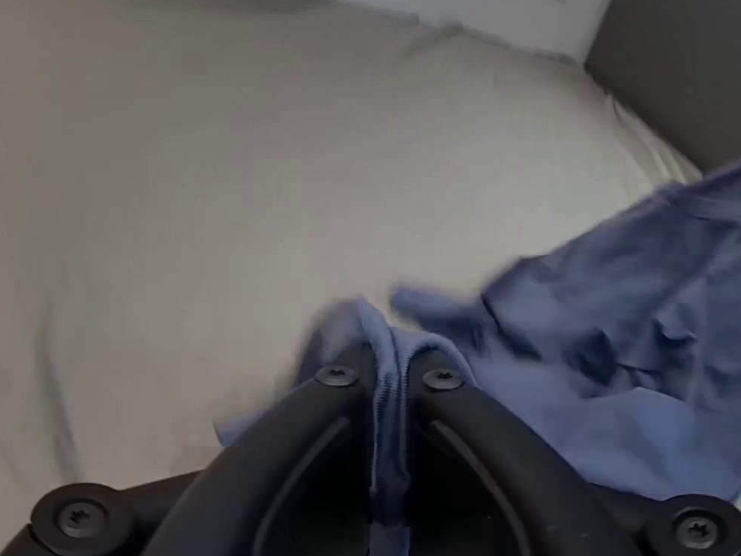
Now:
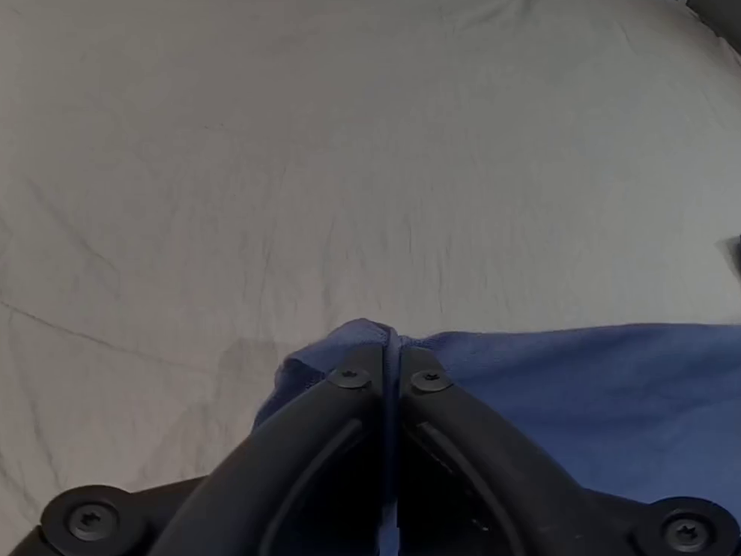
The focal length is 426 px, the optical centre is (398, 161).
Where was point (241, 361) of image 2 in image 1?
[113, 224]
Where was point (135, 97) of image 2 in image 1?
[84, 79]
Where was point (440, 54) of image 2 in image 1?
[316, 78]
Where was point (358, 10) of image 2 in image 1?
[262, 45]
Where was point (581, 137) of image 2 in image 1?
[412, 140]
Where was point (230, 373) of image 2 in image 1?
[104, 230]
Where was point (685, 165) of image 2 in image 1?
[509, 170]
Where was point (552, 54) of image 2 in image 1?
[415, 87]
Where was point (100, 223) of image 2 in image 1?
[45, 146]
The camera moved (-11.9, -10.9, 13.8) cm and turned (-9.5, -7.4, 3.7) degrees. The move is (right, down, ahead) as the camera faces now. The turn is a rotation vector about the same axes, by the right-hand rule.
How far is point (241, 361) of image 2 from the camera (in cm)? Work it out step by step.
Same point in image 1: (113, 224)
Lens distortion: too large to triangulate
Depth: about 23.5 cm
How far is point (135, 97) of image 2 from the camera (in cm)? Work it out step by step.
Same point in image 1: (84, 79)
Lens distortion: too large to triangulate
Depth: about 39.6 cm
